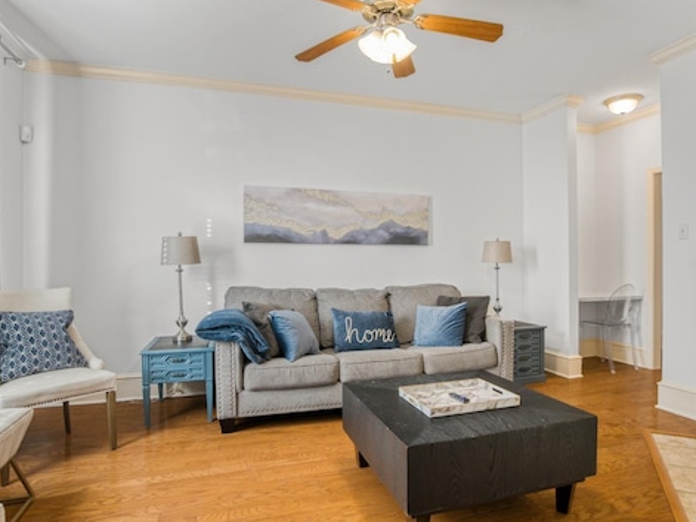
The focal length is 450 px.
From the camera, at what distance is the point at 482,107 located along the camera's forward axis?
14.8 ft

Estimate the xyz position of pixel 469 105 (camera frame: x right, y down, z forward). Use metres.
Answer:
(1.21, -1.54, 4.47)

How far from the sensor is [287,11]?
2814mm

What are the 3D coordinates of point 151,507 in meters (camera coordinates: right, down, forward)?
(-0.89, 1.13, 2.07)

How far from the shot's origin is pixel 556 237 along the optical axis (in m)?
4.38

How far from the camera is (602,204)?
197 inches

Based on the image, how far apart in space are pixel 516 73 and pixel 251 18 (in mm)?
2146

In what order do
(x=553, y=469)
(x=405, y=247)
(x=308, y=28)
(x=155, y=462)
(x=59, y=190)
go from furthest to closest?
(x=405, y=247)
(x=59, y=190)
(x=308, y=28)
(x=155, y=462)
(x=553, y=469)

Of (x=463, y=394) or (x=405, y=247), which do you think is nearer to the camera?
(x=463, y=394)

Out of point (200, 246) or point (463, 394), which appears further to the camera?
point (200, 246)

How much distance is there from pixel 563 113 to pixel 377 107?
176 centimetres

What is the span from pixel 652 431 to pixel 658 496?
0.94m

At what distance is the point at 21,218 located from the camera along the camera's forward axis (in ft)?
11.6

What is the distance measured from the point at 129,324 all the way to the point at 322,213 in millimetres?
1861

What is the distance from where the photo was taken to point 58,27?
307cm

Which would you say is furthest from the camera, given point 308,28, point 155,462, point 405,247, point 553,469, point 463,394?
point 405,247

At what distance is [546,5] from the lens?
107 inches

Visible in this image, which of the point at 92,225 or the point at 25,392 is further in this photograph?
the point at 92,225

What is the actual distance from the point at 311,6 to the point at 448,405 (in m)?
2.41

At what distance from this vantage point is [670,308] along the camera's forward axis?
10.8ft

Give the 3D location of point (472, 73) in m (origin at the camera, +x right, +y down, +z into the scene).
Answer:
(1.02, -1.53, 3.69)

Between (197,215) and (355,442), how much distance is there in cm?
246

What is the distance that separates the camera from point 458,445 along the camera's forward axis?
1.67 metres
